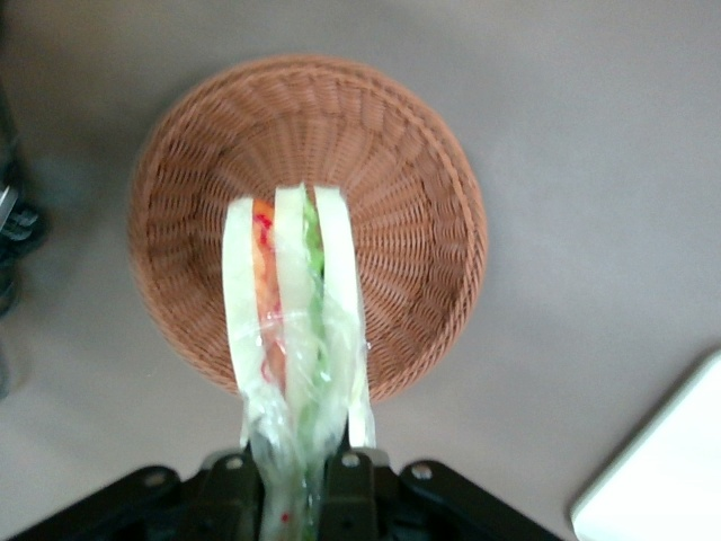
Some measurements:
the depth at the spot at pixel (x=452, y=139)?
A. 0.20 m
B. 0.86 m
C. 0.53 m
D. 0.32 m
D
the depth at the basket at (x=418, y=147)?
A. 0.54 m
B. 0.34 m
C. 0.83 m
B
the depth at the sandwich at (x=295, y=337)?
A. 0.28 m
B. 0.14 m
B
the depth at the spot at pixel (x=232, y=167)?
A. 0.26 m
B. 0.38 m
B
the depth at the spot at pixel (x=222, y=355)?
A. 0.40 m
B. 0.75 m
A
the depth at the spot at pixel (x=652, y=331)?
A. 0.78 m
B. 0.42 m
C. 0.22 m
B
